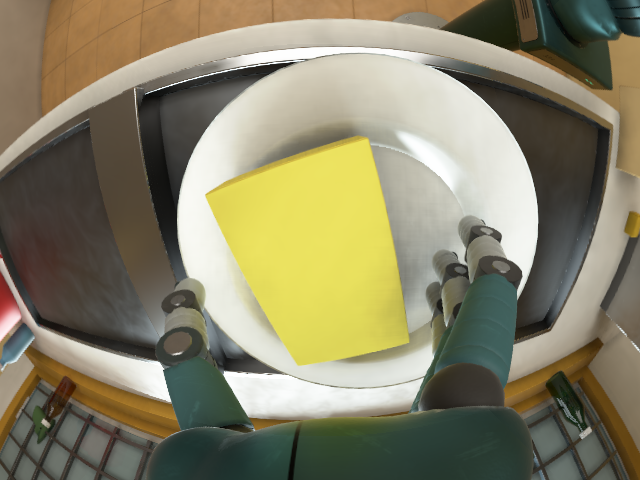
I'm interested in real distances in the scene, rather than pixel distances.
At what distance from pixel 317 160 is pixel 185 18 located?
54.51 inches

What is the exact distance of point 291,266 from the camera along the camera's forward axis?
12.6cm

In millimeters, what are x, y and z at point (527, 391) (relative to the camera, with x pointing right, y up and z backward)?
(524, -383, -393)

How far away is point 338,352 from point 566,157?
0.344 metres

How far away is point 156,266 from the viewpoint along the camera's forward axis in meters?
0.207

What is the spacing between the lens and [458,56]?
16.6cm

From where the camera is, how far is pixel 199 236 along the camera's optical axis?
0.162 metres

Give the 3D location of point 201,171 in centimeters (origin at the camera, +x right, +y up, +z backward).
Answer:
(-7.5, 4.3, -14.2)

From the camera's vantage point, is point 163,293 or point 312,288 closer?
point 312,288

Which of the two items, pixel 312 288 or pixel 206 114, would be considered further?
pixel 206 114

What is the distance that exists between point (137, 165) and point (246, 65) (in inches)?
4.72

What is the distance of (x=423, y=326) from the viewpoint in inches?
7.14

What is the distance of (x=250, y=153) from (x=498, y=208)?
0.154 m

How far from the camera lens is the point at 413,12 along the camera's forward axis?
73.3 centimetres

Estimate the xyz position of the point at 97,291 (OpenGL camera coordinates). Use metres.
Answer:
(-0.338, -0.078, -0.268)

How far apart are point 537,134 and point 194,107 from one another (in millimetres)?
347

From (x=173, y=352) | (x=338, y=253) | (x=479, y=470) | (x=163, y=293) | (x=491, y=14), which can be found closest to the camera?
(x=479, y=470)

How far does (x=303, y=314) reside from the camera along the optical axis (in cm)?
14.0

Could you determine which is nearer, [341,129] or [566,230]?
[341,129]

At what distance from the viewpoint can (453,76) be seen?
0.164 m

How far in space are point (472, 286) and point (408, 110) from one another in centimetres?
9.4

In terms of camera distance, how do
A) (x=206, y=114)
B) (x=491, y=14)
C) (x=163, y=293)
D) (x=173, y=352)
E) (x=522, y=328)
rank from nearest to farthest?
1. (x=173, y=352)
2. (x=206, y=114)
3. (x=163, y=293)
4. (x=522, y=328)
5. (x=491, y=14)

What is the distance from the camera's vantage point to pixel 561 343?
1.244ft
